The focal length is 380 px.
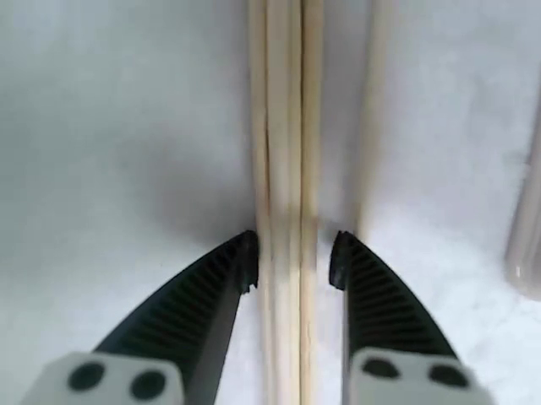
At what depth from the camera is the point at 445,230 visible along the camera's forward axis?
0.148 meters

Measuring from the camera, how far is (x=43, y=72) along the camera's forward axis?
4.83 inches

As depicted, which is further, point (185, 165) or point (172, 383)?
point (185, 165)

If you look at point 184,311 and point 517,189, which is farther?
point 517,189

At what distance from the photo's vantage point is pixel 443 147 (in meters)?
0.139

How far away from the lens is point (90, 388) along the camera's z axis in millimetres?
73

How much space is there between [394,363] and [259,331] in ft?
0.272

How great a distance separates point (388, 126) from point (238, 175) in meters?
0.055

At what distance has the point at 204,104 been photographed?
129mm

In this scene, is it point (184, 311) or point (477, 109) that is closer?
point (184, 311)

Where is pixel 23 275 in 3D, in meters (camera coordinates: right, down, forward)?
(-0.092, 0.026, 0.138)

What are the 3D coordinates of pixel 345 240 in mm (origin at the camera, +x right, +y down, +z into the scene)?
(22, 13, 128)

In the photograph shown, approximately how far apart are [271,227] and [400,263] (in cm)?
5.3

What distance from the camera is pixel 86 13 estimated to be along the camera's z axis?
0.395 feet

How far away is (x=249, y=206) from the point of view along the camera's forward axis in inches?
5.52

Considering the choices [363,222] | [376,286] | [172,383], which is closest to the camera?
[172,383]

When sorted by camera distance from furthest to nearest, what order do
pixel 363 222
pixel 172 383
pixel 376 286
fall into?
pixel 363 222
pixel 376 286
pixel 172 383

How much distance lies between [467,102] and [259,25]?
0.254 ft

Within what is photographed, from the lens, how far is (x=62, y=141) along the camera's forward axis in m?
0.129

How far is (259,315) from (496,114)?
0.381 feet

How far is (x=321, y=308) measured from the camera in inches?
5.76

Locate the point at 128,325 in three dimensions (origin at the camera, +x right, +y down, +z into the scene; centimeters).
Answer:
(-3.6, 2.9, 9.2)

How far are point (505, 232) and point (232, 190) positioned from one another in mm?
108
